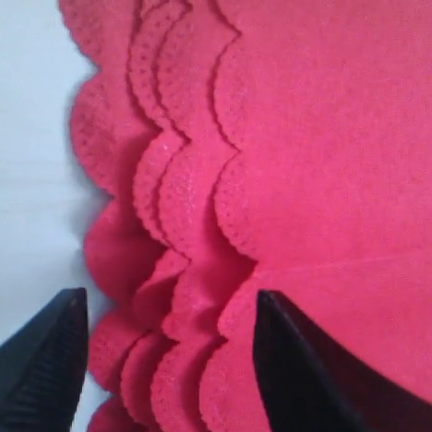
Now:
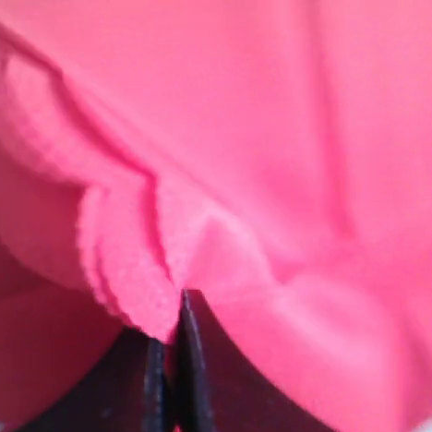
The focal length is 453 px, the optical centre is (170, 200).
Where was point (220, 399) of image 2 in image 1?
on the gripper
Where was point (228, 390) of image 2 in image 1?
on the gripper
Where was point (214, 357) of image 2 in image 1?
on the gripper
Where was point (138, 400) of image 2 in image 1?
on the gripper
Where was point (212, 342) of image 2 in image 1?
on the gripper
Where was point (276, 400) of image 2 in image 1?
on the gripper
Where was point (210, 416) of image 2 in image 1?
on the gripper
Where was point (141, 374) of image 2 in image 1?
on the gripper
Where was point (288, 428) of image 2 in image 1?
on the gripper
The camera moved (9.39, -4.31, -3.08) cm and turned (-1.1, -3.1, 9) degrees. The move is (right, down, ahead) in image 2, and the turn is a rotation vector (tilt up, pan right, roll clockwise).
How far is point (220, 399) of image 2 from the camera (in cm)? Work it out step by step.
Same point in image 1: it moves with the camera, so can't triangulate
Estimated depth ≈ 7.0 cm
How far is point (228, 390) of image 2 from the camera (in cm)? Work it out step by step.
Same point in image 1: it moves with the camera, so can't triangulate
Estimated depth ≈ 7.2 cm
